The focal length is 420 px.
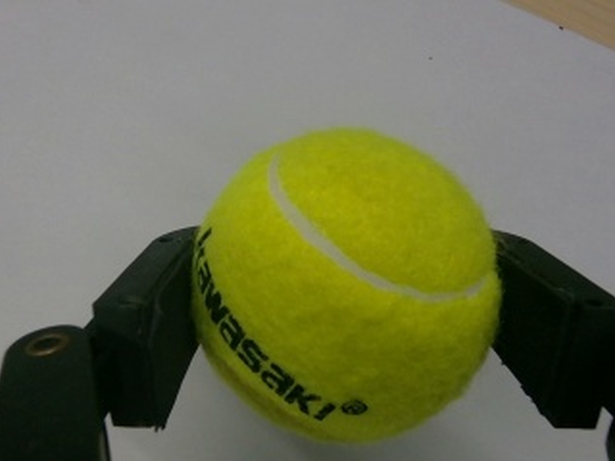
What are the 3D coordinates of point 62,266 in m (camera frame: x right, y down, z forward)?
(-0.097, 0.014, 0.164)

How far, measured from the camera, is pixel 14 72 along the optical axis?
205 mm

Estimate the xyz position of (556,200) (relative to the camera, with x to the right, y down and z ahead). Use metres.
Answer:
(0.114, -0.014, 0.192)

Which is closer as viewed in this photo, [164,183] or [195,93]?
[164,183]

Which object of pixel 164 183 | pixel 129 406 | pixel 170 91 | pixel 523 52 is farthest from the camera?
pixel 523 52

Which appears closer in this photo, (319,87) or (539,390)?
(539,390)

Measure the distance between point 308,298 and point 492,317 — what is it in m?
0.036

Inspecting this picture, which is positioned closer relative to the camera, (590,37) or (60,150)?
(60,150)

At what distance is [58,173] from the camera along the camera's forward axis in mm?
181

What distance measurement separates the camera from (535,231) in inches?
7.23

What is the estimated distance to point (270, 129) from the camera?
198 millimetres

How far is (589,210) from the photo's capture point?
190mm

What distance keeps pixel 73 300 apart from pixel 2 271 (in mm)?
32

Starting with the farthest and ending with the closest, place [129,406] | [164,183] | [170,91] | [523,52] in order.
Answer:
[523,52] → [170,91] → [164,183] → [129,406]

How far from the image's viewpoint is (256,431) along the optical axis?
143mm

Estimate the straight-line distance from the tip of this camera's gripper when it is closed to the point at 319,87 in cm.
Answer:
12.6

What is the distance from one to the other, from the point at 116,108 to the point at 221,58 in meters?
0.059

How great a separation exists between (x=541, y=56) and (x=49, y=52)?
0.263 metres

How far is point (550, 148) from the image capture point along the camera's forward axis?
20.4cm

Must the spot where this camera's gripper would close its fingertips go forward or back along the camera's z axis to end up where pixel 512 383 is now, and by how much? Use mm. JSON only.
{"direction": "forward", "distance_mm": 43}

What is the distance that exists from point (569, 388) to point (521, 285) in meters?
0.019

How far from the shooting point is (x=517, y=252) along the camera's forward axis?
0.086 meters

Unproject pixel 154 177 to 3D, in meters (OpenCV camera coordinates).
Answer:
(-0.067, -0.023, 0.183)

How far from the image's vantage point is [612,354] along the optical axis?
0.227ft

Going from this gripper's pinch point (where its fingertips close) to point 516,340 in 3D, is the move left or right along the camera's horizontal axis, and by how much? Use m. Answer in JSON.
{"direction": "right", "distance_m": 0.034}

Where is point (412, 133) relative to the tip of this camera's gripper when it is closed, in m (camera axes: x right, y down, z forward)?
(0.043, -0.053, 0.090)
